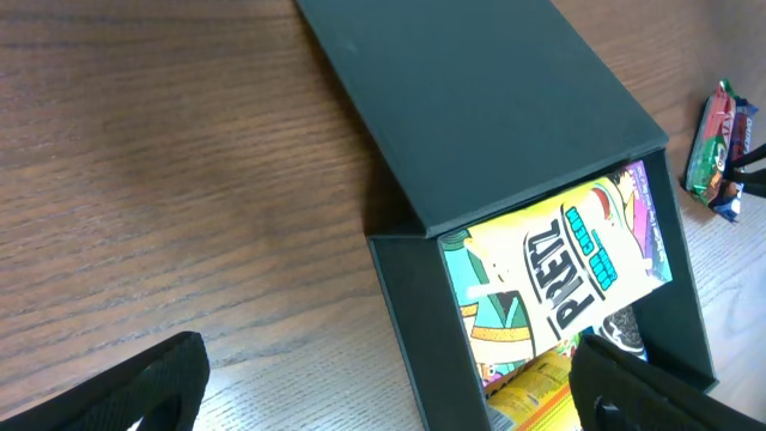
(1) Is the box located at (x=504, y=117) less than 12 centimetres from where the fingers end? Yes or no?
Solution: no
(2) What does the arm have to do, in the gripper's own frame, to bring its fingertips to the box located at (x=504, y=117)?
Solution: right 6.8 centimetres; up 2.4 centimetres; forward 15.6 centimetres
